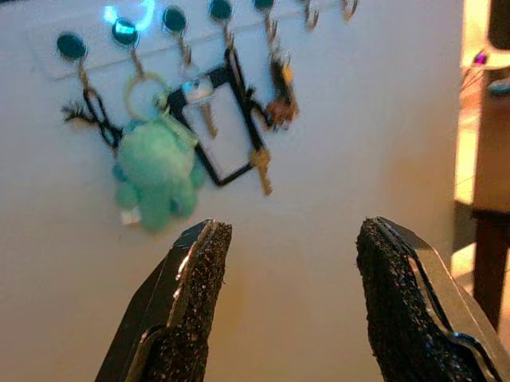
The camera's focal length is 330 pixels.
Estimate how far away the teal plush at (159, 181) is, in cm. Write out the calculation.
Real size ≈ 9.8 cm
Edges: (147, 122), (168, 222)
Size in the image = √((168 - 147)² + (222 - 122)²) = 102 px
Distance = focal length × real size / size in the image = 330 × 9.8 / 102 = 31.7 cm
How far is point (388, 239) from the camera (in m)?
0.090
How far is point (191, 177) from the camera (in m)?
0.315
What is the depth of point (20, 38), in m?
0.245
